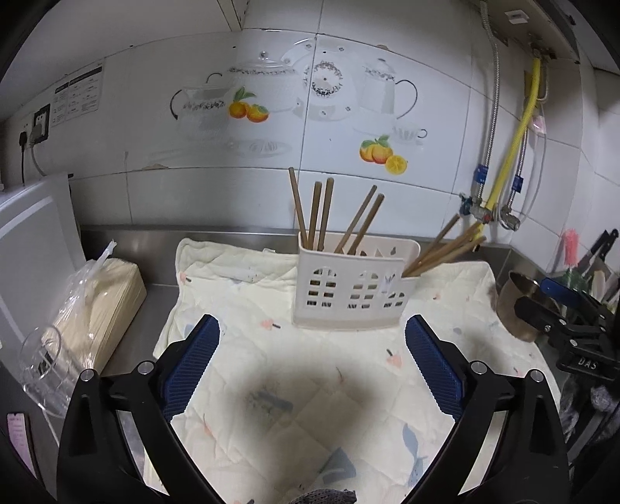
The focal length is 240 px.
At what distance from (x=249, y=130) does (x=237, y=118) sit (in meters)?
0.03

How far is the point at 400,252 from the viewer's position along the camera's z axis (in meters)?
0.38

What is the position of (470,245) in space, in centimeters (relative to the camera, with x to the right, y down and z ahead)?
(22.8, -0.7, 29.1)

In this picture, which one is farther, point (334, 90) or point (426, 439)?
point (334, 90)

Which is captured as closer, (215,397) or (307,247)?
(215,397)

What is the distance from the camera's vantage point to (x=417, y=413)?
0.24 m

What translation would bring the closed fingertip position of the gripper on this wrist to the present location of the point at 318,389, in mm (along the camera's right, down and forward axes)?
(8, 146, 142)

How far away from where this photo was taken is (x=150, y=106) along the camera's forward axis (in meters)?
0.28

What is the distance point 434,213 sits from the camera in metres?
0.47

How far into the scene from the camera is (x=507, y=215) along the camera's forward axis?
1.448 feet

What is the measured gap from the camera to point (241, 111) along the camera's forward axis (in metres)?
0.32

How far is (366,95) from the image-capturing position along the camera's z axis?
1.100ft

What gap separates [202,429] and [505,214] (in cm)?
71.9

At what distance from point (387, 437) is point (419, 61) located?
0.59m

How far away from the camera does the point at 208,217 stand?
1.311ft

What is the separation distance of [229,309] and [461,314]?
0.47 metres

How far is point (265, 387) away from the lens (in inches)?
10.40

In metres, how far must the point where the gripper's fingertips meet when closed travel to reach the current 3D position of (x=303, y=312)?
0.24

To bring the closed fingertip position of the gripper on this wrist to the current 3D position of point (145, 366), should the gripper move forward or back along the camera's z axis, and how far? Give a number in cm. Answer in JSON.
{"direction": "back", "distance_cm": 6.8}

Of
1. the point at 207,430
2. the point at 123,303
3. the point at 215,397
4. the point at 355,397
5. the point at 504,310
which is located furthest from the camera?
the point at 504,310

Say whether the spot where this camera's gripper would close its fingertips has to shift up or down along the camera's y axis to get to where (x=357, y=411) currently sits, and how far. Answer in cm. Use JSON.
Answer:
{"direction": "down", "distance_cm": 16.7}

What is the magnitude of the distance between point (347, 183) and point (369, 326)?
9.87 inches

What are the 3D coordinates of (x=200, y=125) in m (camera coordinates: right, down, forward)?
(-0.182, -0.204, 0.320)

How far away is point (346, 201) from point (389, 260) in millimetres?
157

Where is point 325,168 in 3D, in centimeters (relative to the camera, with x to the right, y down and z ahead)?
(2.3, -13.9, 39.1)

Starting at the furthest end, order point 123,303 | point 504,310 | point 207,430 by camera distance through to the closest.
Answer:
point 504,310, point 123,303, point 207,430

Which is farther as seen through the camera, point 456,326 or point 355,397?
point 456,326
